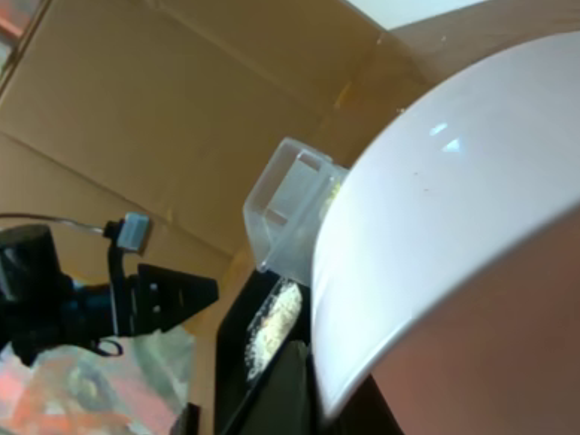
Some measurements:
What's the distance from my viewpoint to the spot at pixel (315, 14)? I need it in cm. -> Approx. 100 cm
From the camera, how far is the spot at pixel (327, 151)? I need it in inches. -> Approx. 36 in
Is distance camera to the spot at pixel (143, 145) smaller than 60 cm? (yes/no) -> No
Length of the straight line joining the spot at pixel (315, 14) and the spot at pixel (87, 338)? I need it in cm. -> Approx. 79 cm
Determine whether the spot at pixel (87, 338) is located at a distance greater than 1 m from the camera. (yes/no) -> No
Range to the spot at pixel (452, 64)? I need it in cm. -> Approx. 59 cm
